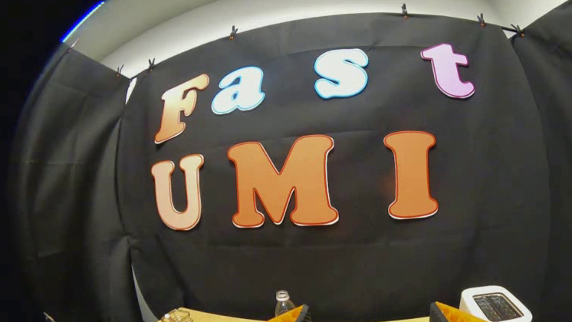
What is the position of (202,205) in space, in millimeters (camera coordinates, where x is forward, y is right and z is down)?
(827, -307, 159)

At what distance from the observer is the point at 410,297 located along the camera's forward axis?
561 millimetres

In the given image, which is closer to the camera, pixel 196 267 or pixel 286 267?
pixel 286 267

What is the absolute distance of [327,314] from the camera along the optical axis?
24.83 inches

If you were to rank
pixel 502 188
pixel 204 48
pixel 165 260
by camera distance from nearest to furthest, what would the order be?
pixel 502 188 → pixel 165 260 → pixel 204 48

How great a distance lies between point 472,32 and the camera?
67.6 centimetres

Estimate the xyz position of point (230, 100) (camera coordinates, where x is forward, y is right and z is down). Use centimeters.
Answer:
(88.3, -22.0, -25.6)

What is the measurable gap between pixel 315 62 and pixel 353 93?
0.211 metres

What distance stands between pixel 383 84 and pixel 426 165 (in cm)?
33.2

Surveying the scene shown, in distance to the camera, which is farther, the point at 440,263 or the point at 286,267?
the point at 286,267

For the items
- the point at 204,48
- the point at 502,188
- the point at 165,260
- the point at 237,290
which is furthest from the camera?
the point at 204,48

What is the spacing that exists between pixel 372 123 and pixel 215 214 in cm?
60.8

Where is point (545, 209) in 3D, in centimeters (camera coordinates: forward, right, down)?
(45.0, 83.9, 14.3)

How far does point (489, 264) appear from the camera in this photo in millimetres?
494

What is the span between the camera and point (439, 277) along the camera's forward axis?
0.546 metres

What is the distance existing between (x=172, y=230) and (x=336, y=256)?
0.637m

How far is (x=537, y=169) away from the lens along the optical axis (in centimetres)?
49.3

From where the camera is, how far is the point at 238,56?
0.931 metres

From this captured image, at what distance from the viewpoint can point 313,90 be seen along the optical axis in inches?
31.08

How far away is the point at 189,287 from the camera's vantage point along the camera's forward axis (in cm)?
80.3

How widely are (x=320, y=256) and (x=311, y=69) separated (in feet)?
2.306

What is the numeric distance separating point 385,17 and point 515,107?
656mm

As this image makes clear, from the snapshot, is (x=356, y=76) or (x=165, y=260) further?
(x=165, y=260)
